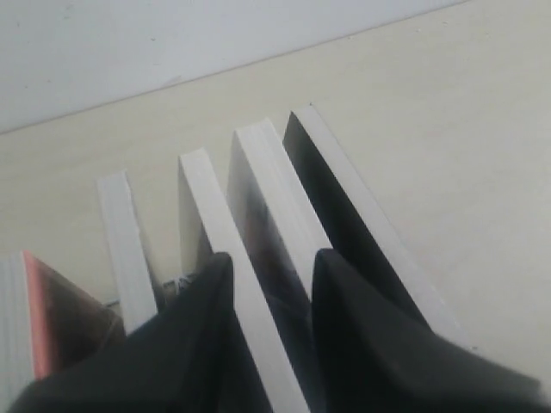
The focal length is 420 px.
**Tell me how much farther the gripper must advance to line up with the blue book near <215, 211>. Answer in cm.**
5.6 centimetres forward.

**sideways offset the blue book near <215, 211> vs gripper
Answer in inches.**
Just about 1.0 inches to the left.

